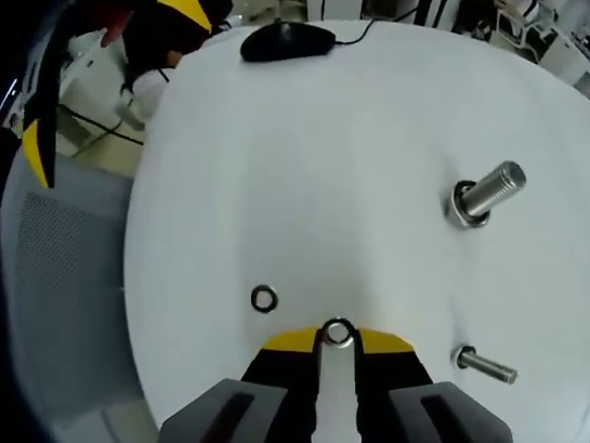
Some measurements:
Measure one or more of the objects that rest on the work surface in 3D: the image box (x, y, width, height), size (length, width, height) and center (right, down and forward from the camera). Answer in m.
silver metal bolt: [447, 161, 79, 68]; [0.033, 0.027, 0.067]; [0.111, -0.015, 0.107] m

